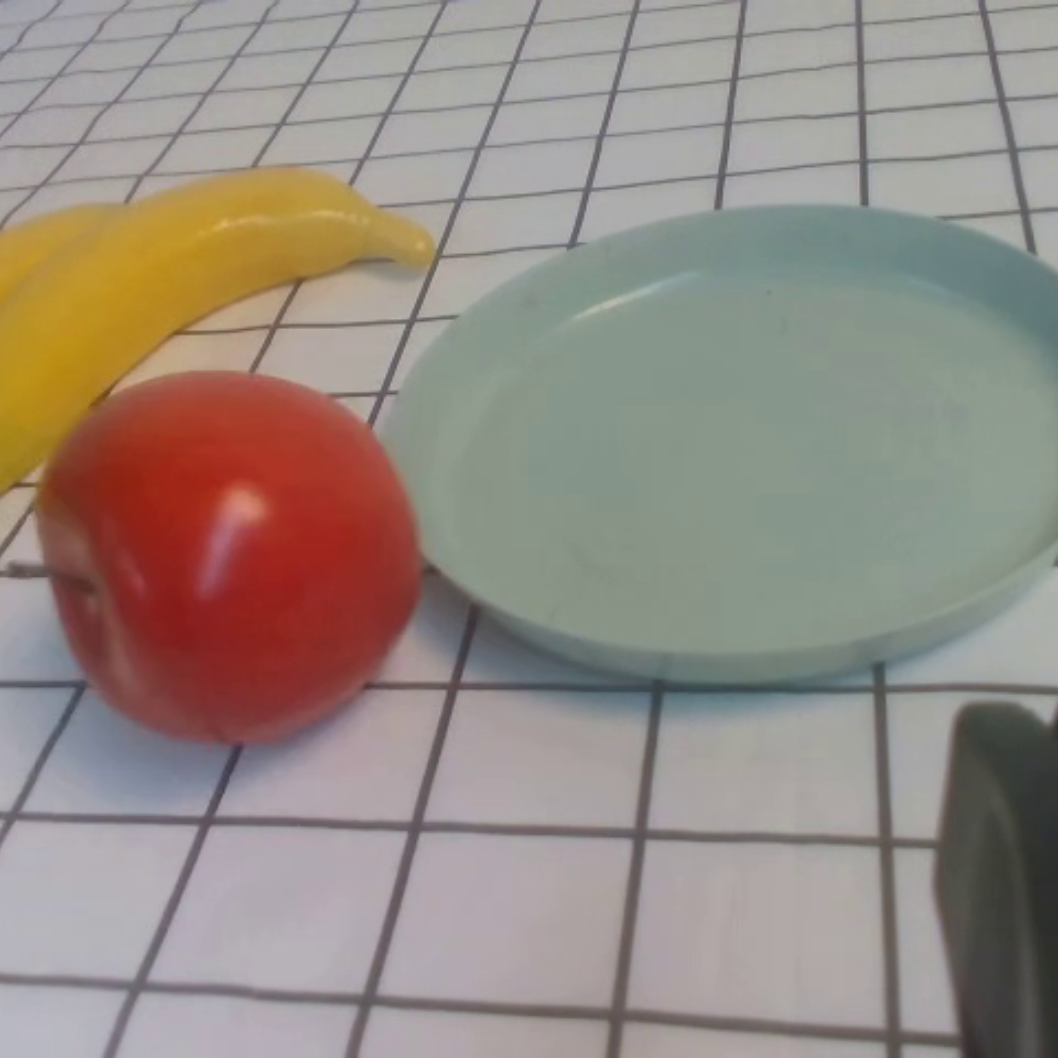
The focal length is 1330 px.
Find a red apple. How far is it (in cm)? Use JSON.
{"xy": [225, 523], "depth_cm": 27.6}
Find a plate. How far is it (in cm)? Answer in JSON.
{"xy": [774, 441], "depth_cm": 36.2}
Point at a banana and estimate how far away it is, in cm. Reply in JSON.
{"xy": [206, 243], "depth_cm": 44.0}
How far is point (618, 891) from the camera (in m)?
0.269
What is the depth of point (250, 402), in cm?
29.9
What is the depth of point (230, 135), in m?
0.602
